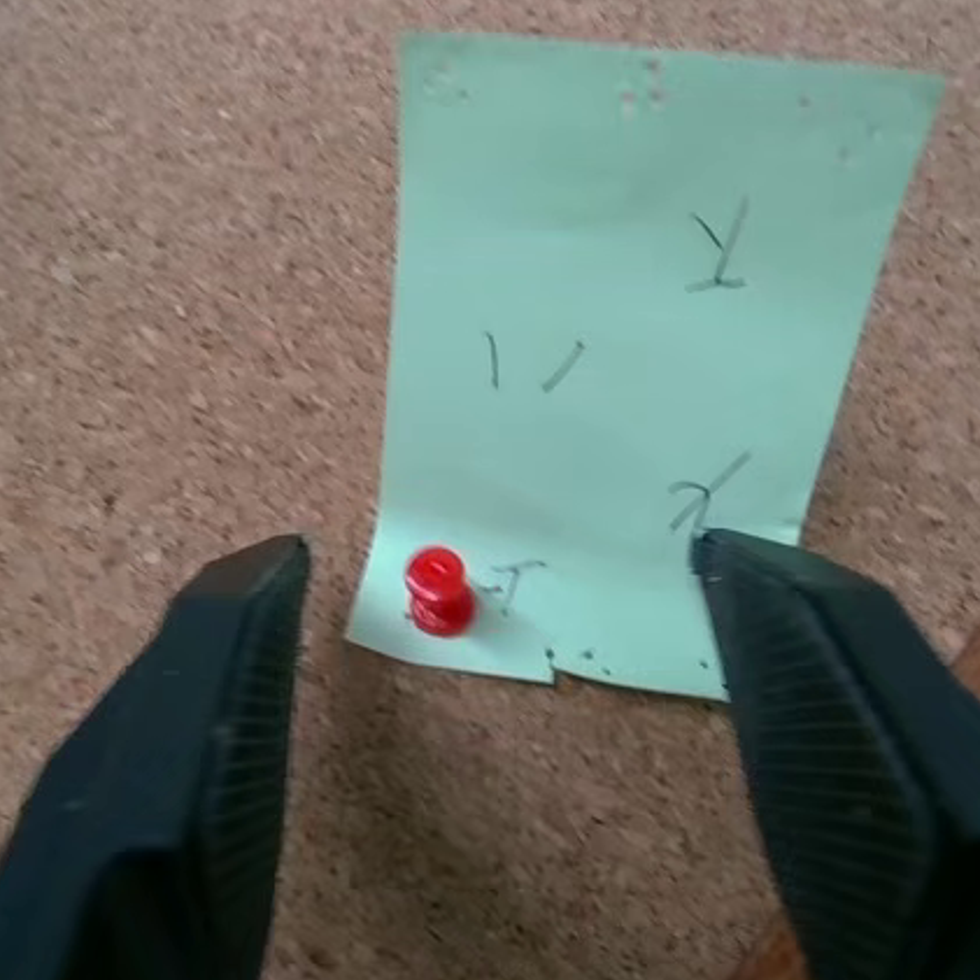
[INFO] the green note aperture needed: 5.1cm
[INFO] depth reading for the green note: 9.7cm
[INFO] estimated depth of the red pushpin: 10.5cm
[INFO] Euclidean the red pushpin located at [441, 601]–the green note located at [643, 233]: 4.6cm
